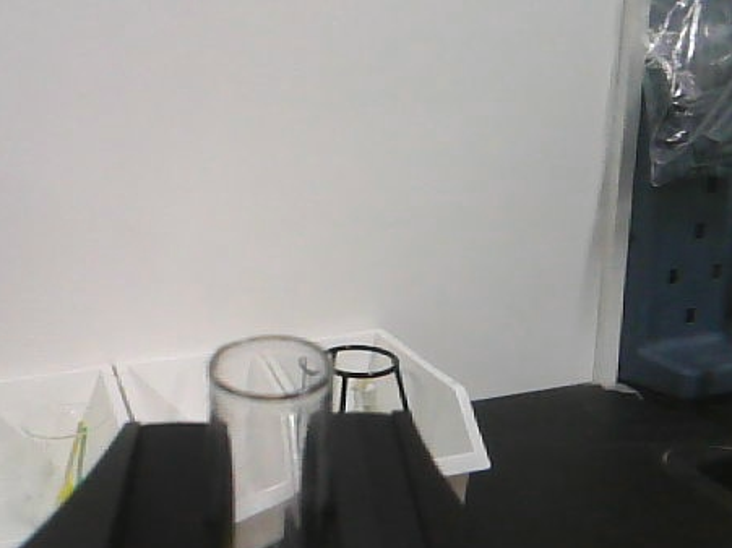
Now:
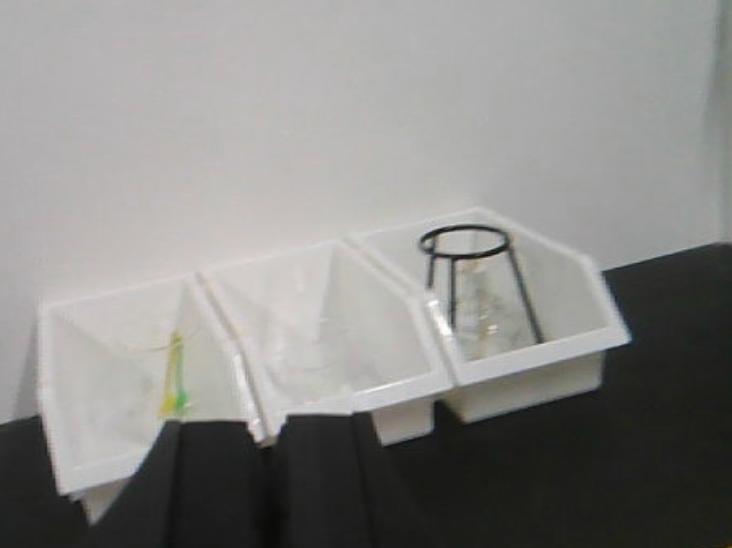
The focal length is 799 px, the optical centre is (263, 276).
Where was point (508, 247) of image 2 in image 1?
[396, 370]
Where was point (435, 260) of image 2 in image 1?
[332, 375]
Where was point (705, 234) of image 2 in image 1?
[577, 374]
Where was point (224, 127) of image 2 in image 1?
[151, 235]
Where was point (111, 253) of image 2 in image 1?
[30, 341]
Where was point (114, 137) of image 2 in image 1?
[47, 234]
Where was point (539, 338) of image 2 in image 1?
hidden
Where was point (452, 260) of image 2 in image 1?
[344, 377]
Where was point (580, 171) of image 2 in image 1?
[470, 306]
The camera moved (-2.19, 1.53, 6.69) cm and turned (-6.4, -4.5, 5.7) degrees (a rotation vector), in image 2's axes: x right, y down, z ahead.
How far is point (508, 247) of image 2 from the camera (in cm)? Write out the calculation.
In image 1: (396, 370)
Lens distortion: small
Corrected for the turn = (396, 370) rotated by (6.4, 4.5, -5.7) degrees = (465, 264)
Shift in x = 465 - 508 = -43 px
Pixels from centre = 465 - 263 = 202 px
Depth = (focal length * move right - pixels from centre * move ahead) / shift = (799 * (-2.19) - 202 * 6.69) / (-43) = (-1749.81 - 1351.38) / (-43) = -3101.19 / (-43) = 72.1 cm
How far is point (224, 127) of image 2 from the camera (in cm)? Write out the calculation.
In image 1: (151, 235)
Lens distortion: small
Corrected for the turn = (151, 235) rotated by (6.4, 4.5, -5.7) degrees = (206, 154)
Shift in y = 154 - 127 = 27 px
Pixels from centre = 154 - 276 = -122 px
Depth = (focal length * move down - pixels from centre * move ahead) / shift = (799 * 1.53 - (-122) * 6.69) / 27 = (1222.47 - (-816.18)) / 27 = 2038.65 / 27 = 75.5 cm
